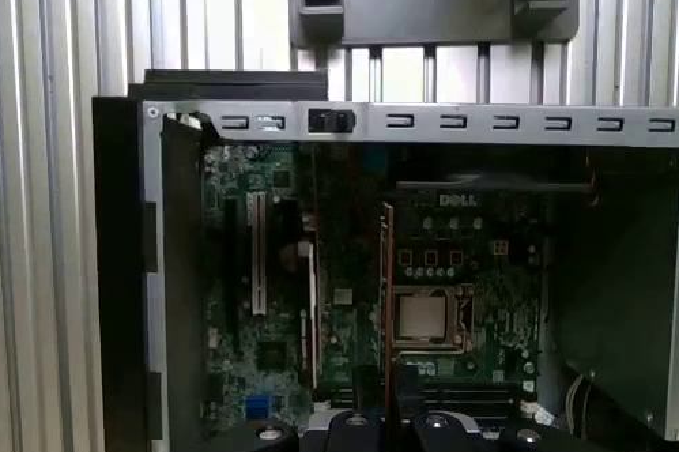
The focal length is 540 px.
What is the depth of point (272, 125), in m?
0.225
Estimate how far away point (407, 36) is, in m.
0.379
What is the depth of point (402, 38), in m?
0.379
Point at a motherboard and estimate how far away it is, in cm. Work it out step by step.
Pixel: (349, 263)
Edges: (207, 287), (542, 287)
Span in the image = 542 − 207 = 335 px
Actual span ≈ 24.4 cm
Distance = focal length × actual span / span in the image = 540 × 24.4 / 335 = 39.3 cm
